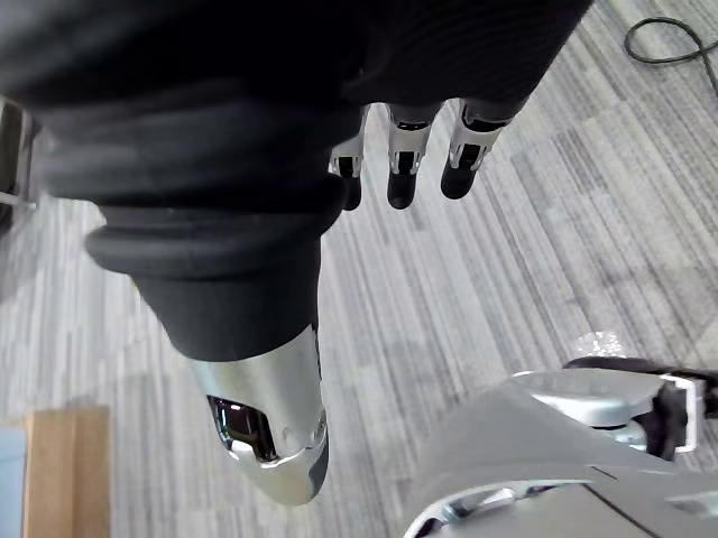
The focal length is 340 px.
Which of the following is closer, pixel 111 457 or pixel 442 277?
pixel 442 277

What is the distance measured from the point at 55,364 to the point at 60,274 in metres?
0.38

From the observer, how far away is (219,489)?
2.543ft

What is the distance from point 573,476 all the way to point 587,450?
1.33 inches

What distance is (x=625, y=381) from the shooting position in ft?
0.99

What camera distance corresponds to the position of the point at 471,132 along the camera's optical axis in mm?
125

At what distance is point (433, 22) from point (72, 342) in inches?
62.21

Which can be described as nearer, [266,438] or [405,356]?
[266,438]

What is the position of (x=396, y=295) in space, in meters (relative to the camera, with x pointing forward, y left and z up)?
(0.662, -0.088, -0.024)

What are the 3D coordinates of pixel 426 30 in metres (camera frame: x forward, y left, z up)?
(0.047, -0.011, 0.035)

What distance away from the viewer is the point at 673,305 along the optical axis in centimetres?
48.3

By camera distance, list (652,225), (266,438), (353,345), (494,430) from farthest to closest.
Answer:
(353,345) → (652,225) → (494,430) → (266,438)

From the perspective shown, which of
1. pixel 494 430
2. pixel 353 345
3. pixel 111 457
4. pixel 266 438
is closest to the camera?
pixel 266 438

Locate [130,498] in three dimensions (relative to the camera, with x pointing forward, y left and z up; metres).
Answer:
(0.910, 0.592, -0.577)

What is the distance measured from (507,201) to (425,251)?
0.549 ft

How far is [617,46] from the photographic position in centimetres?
59.7

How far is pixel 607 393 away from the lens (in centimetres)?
28.3

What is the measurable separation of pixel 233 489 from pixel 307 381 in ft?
2.78

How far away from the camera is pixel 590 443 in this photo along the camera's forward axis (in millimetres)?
169

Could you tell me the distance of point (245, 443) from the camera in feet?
0.27

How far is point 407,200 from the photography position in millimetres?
189

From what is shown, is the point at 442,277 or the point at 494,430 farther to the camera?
the point at 442,277

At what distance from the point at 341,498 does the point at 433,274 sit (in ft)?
1.47
